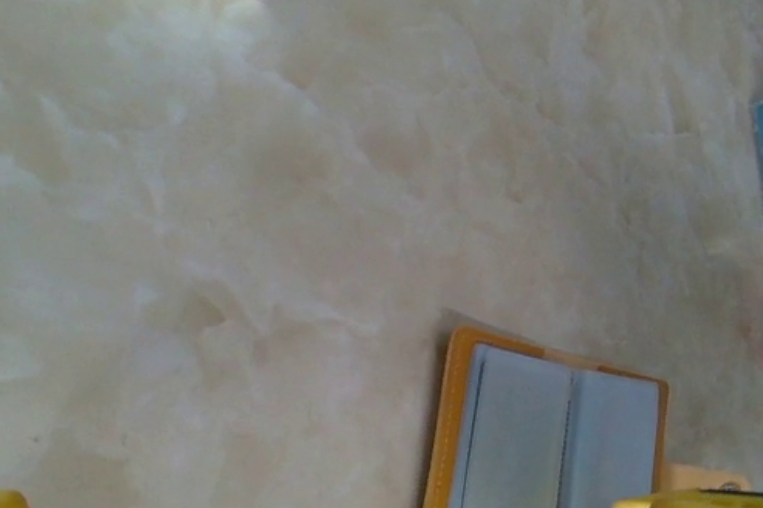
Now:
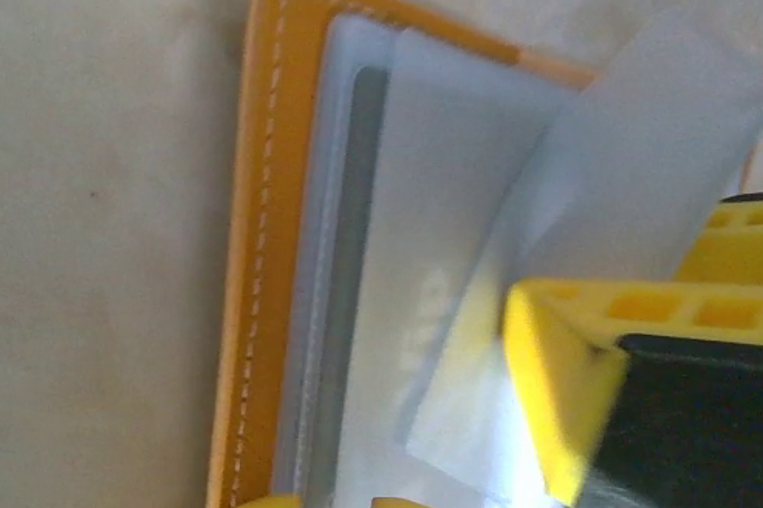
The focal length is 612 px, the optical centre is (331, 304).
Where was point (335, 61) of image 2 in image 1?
[477, 360]
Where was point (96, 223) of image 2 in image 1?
[394, 413]
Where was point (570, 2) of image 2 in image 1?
[563, 330]
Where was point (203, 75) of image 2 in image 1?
[429, 362]
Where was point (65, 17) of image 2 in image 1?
[395, 343]
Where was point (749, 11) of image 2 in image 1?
[660, 329]
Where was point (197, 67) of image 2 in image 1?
[428, 359]
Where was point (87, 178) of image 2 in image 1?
[393, 396]
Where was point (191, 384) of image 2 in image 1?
[413, 483]
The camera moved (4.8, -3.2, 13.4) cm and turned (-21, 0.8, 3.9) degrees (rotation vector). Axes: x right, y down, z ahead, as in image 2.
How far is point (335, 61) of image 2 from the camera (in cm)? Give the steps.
In image 1: (477, 360)
Lens distortion: small
Corrected for the turn = (477, 360) rotated by (21, -0.8, -3.9) degrees = (469, 121)
Disparity in x = 469 - 335 = 134 px
Pixels from centre = 469 - 331 = 138 px
Depth = (focal length * move right - pixels from centre * move ahead) / disparity = (612 * 4.8 - 138 * 13.4) / 134 = (2937.6 - 1849.2) / 134 = 1088.4 / 134 = 8.1 cm
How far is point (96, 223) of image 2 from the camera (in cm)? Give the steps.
In image 1: (394, 413)
Lens distortion: small
Corrected for the turn = (394, 413) rotated by (21, -0.8, -3.9) degrees = (385, 182)
Disparity in x = 385 - 96 = 289 px
Pixels from centre = 385 - 331 = 54 px
Depth = (focal length * move right - pixels from centre * move ahead) / disparity = (612 * 4.8 - 54 * 13.4) / 289 = (2937.6 - 723.6) / 289 = 2214 / 289 = 7.7 cm
